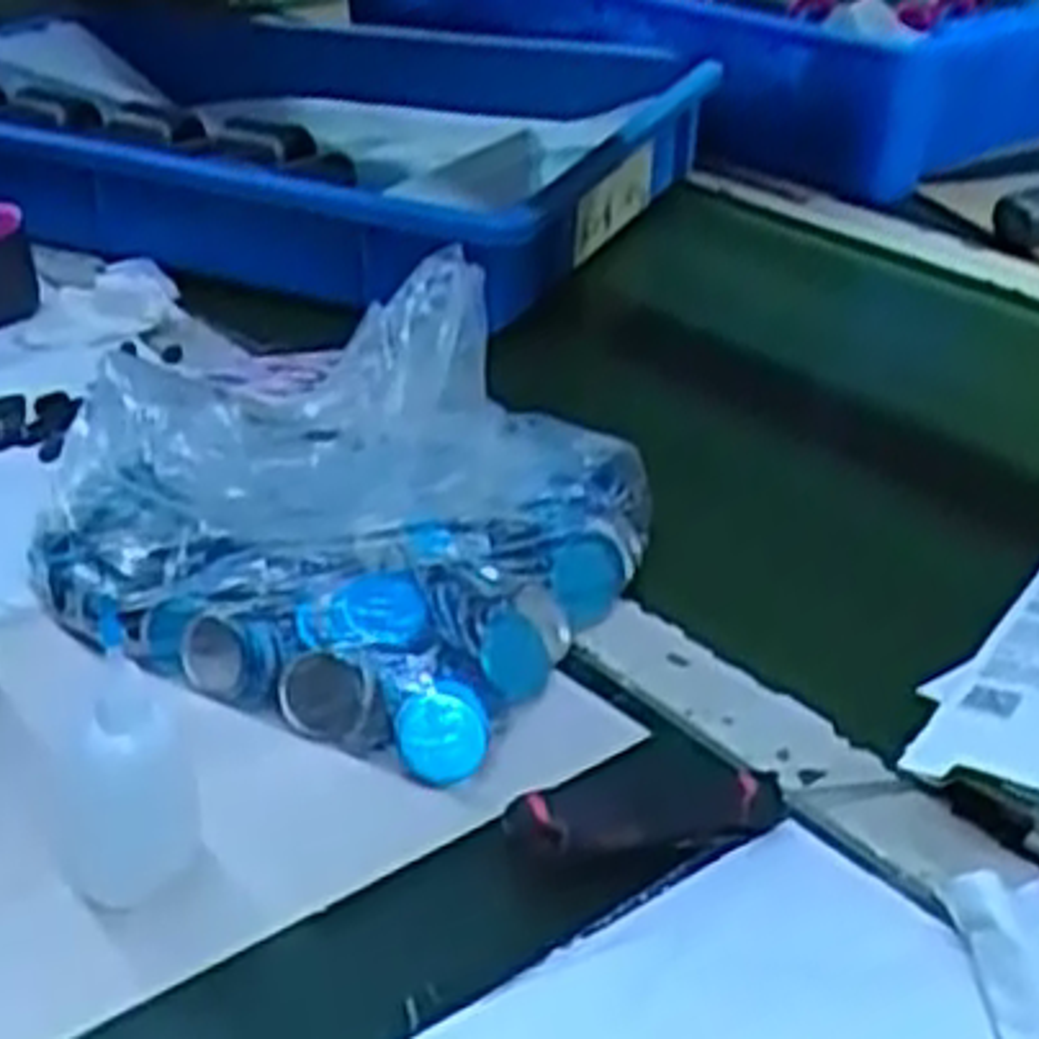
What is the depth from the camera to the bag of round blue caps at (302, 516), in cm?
66.3
